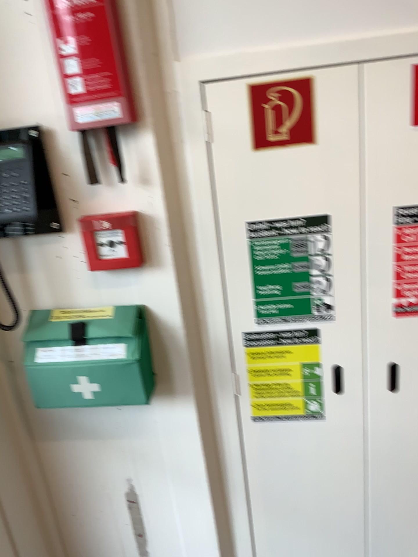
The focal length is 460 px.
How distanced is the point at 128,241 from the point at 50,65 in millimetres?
427

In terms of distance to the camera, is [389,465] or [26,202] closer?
[26,202]

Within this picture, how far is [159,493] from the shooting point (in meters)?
1.40

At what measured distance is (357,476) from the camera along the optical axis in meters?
1.36

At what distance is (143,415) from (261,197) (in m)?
0.69

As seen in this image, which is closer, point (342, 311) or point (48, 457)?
point (342, 311)

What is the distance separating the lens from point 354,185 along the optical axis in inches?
43.1

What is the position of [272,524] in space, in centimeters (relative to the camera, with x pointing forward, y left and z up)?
(144, -20, -78)

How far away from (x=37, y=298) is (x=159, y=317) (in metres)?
0.33

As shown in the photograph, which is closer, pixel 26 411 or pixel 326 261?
pixel 326 261

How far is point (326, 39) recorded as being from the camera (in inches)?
39.8

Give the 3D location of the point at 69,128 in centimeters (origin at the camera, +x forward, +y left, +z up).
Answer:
(106, 32, 33)

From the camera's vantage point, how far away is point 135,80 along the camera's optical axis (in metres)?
1.02

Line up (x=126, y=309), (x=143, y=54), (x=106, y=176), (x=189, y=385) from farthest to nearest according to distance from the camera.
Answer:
(x=189, y=385)
(x=126, y=309)
(x=106, y=176)
(x=143, y=54)

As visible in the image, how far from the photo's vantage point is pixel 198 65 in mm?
1045

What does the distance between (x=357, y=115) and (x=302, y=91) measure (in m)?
0.14

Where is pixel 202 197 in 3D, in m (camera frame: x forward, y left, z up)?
(1.13, 0.01, 0.18)

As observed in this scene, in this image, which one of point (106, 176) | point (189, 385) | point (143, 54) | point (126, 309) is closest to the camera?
point (143, 54)

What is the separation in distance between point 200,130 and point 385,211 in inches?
18.9

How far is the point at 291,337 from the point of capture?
123 centimetres

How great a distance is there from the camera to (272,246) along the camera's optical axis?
1157mm

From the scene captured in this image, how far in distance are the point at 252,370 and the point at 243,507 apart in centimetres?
48

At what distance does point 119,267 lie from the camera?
1.16m
